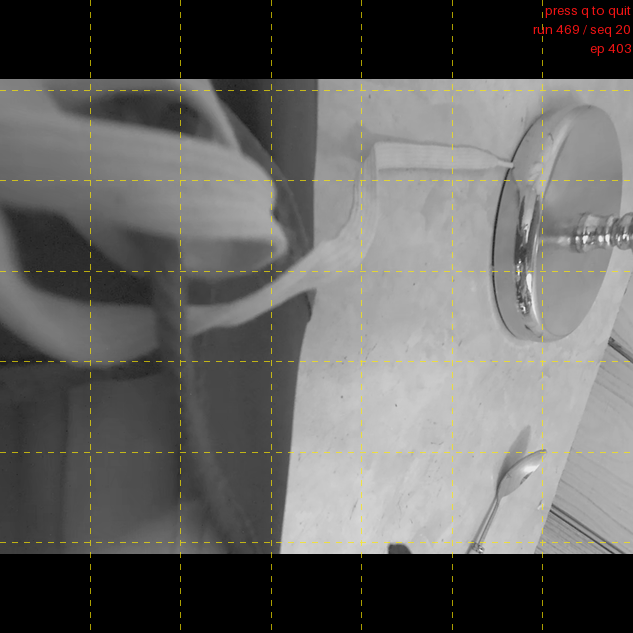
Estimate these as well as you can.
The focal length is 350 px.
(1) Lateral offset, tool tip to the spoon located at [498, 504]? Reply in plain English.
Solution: 156 mm to the right, approximately.
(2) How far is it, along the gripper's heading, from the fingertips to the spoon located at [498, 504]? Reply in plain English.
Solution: It's 162 mm.
